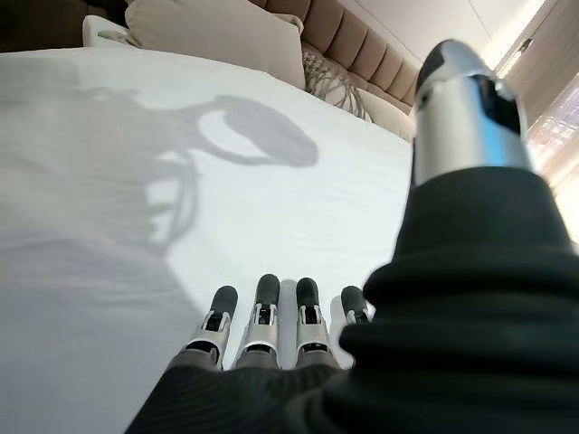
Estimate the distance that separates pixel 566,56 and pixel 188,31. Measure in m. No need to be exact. 2.59m
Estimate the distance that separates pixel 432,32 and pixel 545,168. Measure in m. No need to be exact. 1.44m
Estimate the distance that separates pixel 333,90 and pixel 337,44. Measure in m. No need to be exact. 0.42m
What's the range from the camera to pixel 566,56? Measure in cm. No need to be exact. 193cm
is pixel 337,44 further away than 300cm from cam No
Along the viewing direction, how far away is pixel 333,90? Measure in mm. 1025mm
